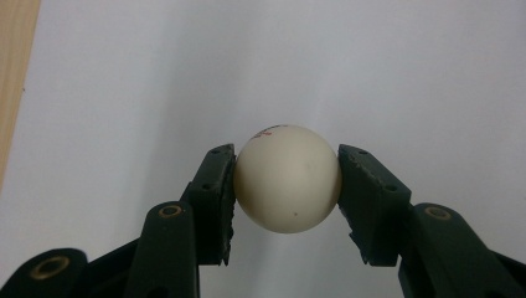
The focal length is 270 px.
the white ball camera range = 79 millimetres
